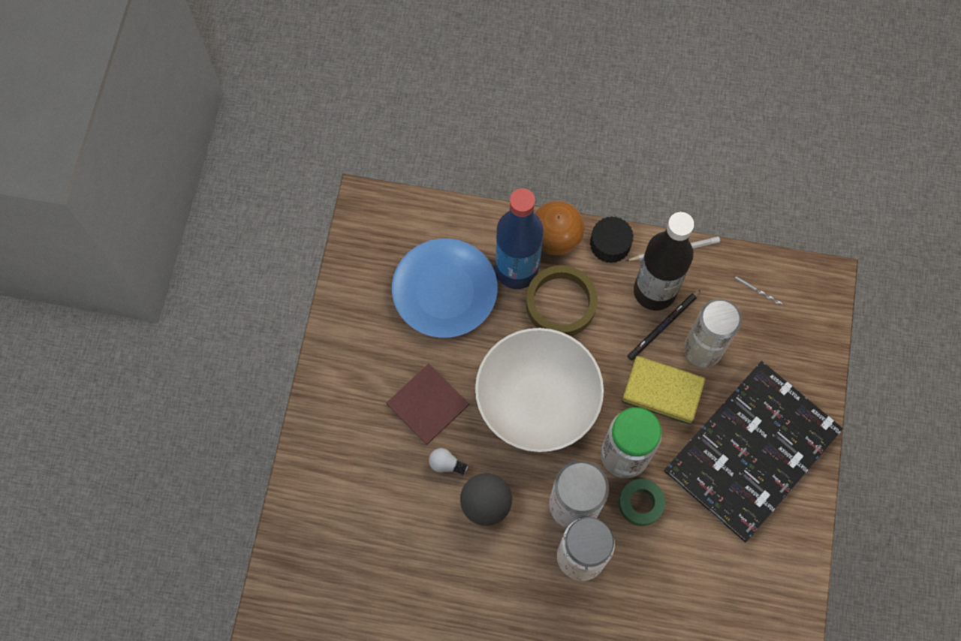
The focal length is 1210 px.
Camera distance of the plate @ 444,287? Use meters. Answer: 1.67 metres
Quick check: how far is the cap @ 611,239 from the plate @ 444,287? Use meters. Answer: 0.24 metres
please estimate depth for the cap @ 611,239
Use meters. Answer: 1.67 metres
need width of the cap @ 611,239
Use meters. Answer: 0.06 metres
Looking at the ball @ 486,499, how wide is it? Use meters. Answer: 0.06 metres
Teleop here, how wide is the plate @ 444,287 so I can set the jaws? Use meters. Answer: 0.14 metres
